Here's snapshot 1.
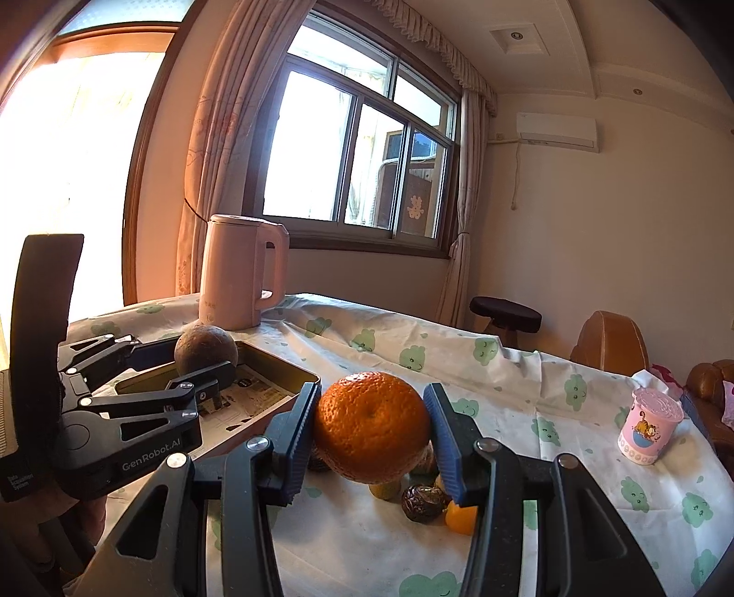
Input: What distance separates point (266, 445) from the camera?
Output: Approximately 2.9 in.
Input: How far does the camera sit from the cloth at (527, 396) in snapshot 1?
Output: Approximately 14.8 in.
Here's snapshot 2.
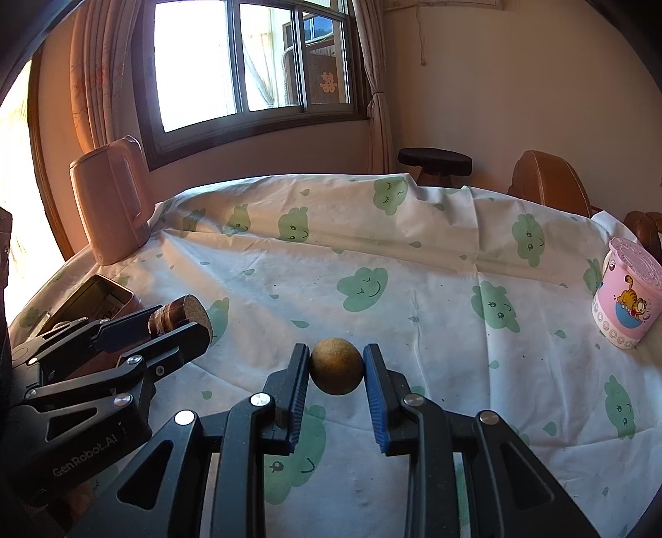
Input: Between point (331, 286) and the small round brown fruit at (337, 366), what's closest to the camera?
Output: The small round brown fruit at (337, 366).
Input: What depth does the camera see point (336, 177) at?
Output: Approximately 12.5 in.
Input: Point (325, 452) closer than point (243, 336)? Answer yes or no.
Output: Yes.
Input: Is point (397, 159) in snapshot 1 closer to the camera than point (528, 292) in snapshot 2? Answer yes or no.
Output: No.
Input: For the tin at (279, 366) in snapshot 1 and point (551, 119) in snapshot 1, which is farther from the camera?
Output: Point (551, 119) in snapshot 1.
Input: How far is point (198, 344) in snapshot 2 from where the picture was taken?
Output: Approximately 4.6 in.
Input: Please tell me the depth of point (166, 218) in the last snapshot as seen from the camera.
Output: Approximately 15.2 in.
